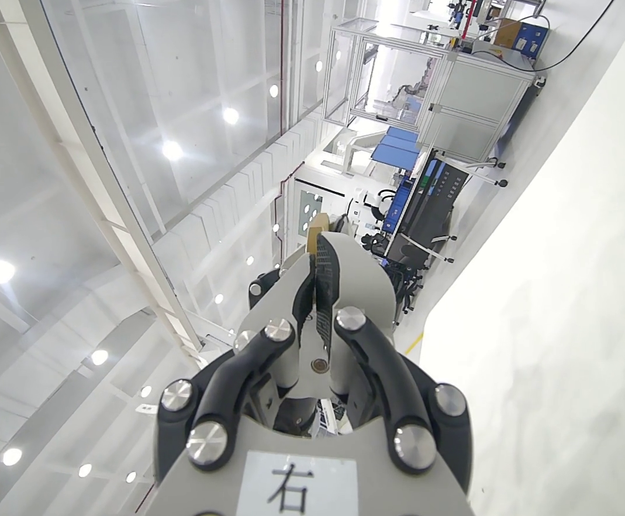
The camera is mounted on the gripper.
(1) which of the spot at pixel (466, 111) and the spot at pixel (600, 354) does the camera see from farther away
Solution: spot at pixel (466, 111)
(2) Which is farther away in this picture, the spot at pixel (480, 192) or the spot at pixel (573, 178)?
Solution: spot at pixel (480, 192)
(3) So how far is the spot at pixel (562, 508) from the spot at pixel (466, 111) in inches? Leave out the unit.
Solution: 125.2
